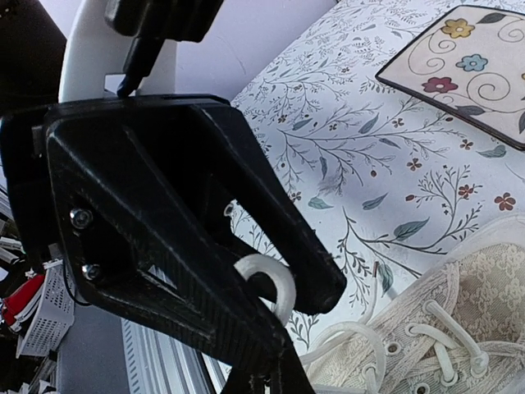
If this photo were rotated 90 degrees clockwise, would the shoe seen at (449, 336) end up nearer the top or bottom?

bottom

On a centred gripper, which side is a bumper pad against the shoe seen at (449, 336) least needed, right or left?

left

